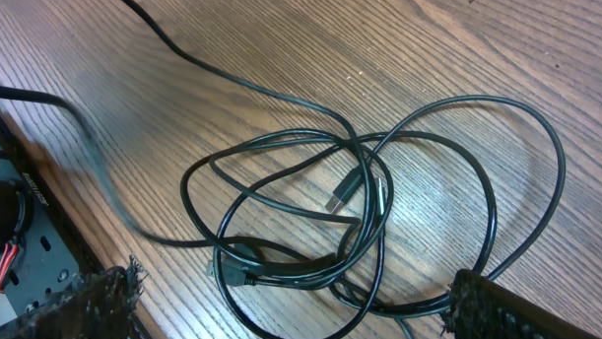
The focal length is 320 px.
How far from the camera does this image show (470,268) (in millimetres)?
225

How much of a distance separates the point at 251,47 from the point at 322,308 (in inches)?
9.30

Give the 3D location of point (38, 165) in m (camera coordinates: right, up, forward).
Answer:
(-0.276, 0.005, 0.330)

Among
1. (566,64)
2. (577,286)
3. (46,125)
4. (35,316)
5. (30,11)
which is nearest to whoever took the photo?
(35,316)

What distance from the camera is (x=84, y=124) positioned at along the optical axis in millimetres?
327

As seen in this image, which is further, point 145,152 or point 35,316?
point 145,152

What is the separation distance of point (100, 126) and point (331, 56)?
241 millimetres

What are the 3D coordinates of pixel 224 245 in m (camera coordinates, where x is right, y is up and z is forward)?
(-0.060, -0.059, 0.248)

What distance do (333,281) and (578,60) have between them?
0.799 feet

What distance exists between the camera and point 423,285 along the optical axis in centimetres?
23.0

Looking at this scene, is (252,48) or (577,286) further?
(252,48)

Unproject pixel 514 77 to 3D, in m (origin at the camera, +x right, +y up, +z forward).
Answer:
(0.163, 0.070, 0.244)

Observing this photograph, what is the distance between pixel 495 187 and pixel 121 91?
0.35 meters

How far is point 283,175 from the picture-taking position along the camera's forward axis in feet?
0.87

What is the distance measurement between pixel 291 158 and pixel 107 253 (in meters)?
0.19

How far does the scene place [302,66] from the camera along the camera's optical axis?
0.932 ft

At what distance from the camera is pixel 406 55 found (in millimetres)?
266

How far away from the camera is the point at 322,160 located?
26.4 centimetres

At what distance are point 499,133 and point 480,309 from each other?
19.7 cm

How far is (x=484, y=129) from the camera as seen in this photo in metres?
0.24

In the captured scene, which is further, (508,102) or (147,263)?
(147,263)

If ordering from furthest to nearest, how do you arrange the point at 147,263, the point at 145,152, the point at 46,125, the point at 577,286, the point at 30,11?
1. the point at 30,11
2. the point at 46,125
3. the point at 145,152
4. the point at 147,263
5. the point at 577,286

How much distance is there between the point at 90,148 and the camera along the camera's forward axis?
0.32 metres
